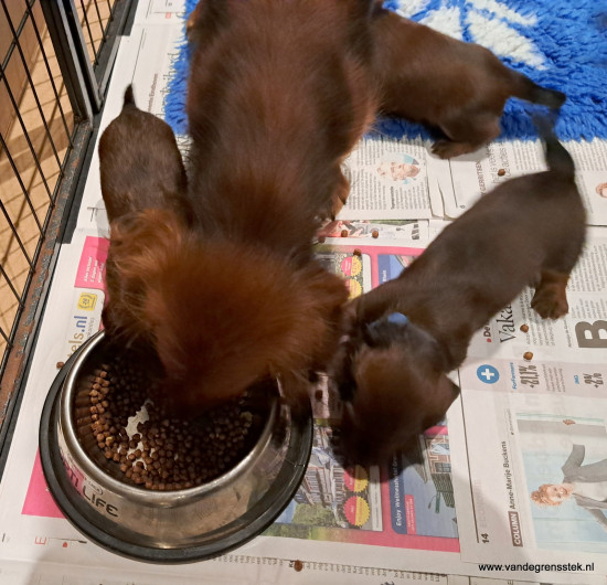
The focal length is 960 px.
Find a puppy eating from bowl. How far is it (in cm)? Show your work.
Position in the image: (454, 306)
Endpoints: (344, 448), (573, 167)
Apparent span = √((573 - 344)² + (448 - 167)²) = 362 px
Real span ≈ 29.2 cm
Distance from the camera = focal length · real span / apparent span = 960 · 29.2 / 362 = 77.4 cm
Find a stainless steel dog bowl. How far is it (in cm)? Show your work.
Position in the image: (166, 510)
Endpoints: (42, 457), (287, 503)
Apparent span = √((287 - 42)² + (503 - 457)²) = 249 px
Real span ≈ 18.8 cm
Distance from the camera = focal length · real span / apparent span = 960 · 18.8 / 249 = 72.5 cm
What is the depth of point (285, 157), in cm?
69.6
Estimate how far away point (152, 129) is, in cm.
81.4
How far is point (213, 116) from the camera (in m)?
0.728
